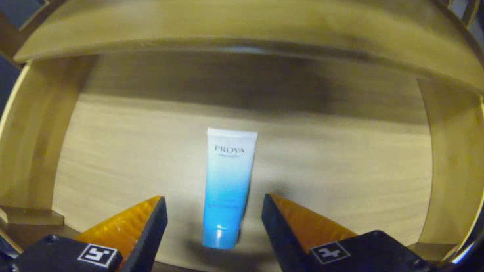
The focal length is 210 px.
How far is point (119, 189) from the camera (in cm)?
20.1
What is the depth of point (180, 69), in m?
0.260
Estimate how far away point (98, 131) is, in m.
0.237
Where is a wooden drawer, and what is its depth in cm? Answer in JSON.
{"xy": [39, 139], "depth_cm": 19.1}
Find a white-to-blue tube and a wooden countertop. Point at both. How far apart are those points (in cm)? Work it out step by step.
White-to-blue tube: at (226, 185), depth ≈ 18.0 cm
Wooden countertop: at (249, 1), depth ≈ 11.9 cm
Gap across the image ≈ 15.8 cm
Depth gap = 18.0 - 11.9 = 6.1 cm
Total distance = sqrt(gap across the image^2 + depth gap^2) = sqrt(15.8^2 + 6.1^2) = 16.9 cm
